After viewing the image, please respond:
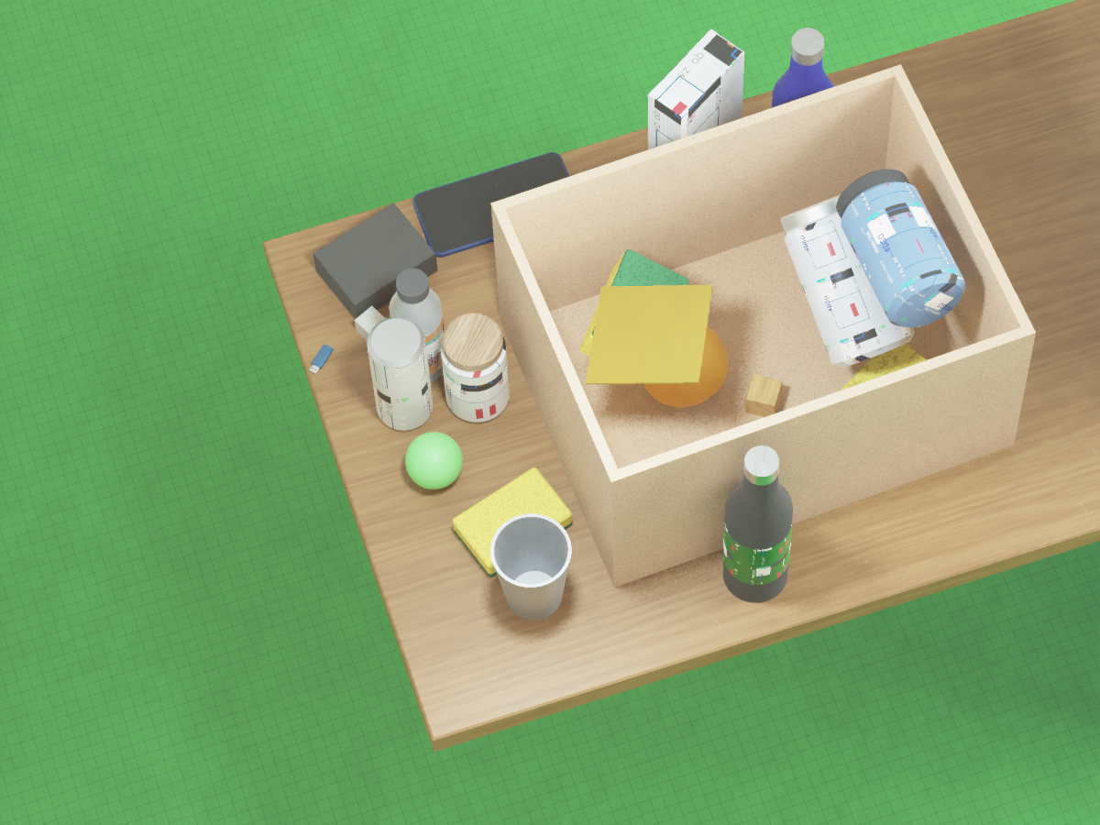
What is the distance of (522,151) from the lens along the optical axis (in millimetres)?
4550

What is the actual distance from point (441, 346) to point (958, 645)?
1.110 m

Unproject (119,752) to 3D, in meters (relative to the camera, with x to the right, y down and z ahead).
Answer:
(-0.498, 0.393, 4.194)

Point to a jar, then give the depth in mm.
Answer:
(899, 248), 3225 mm

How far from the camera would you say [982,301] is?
328.6 cm

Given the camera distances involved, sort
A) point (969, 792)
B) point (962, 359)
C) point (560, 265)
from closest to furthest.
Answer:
point (962, 359), point (560, 265), point (969, 792)

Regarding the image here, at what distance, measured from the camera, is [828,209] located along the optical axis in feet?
10.892

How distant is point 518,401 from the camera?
341.9cm

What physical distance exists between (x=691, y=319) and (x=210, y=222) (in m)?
1.370

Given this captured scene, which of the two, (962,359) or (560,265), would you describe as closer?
(962,359)

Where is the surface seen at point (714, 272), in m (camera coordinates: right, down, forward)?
(0.158, -0.134, 3.473)

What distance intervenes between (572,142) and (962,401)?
138.2 centimetres

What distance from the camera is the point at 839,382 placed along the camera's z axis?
11.206ft

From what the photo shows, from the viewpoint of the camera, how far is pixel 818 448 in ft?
10.599

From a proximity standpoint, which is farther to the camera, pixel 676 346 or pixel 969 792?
pixel 969 792

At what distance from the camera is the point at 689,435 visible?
339.4 centimetres

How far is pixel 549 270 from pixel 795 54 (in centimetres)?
30.6

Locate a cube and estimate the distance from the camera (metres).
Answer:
[763, 396], 3.380 metres

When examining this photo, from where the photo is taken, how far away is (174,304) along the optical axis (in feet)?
14.642
